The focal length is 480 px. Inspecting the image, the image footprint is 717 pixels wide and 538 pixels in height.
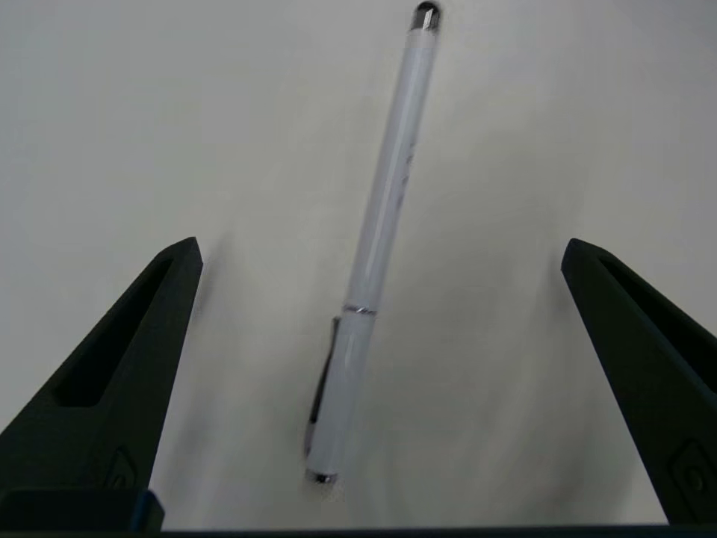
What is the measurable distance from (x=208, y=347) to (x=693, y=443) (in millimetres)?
117

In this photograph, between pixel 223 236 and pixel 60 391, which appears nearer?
pixel 60 391

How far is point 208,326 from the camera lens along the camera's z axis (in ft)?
0.465

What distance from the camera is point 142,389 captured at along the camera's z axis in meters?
0.083

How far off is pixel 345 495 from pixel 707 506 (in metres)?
0.090

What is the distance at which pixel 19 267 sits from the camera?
0.144 meters

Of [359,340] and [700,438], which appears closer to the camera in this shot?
[700,438]

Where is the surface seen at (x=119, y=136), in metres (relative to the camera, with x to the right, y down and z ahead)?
(-0.074, -0.041, 0.147)

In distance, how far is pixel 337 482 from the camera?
137mm

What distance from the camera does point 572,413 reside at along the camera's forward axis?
13.8 centimetres

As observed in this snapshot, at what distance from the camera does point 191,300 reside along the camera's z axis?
0.375ft

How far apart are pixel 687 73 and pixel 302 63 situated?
0.117 metres

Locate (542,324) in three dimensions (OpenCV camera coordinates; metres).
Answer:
(0.054, 0.016, 0.140)

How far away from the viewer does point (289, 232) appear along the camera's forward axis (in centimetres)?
14.4

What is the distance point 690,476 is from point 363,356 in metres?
0.082

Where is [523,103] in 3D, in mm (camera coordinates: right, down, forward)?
(50, -50, 146)

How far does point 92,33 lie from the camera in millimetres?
151

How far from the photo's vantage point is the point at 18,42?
5.93 inches

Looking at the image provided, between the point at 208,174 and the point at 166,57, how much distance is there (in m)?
0.040

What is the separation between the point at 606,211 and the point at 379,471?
10.1 cm

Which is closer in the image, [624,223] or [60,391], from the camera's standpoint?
[60,391]
